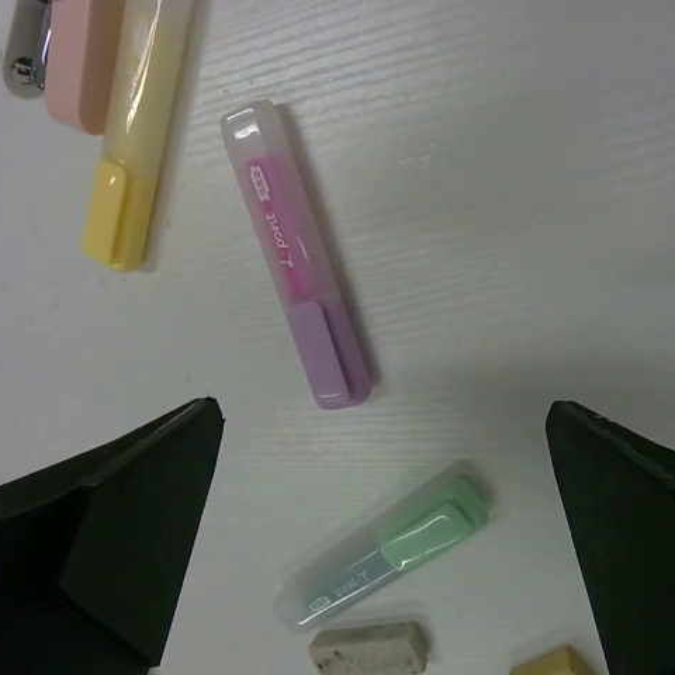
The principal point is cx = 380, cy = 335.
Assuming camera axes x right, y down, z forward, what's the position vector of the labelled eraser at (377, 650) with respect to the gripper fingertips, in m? (-0.001, 0.122, 0.099)
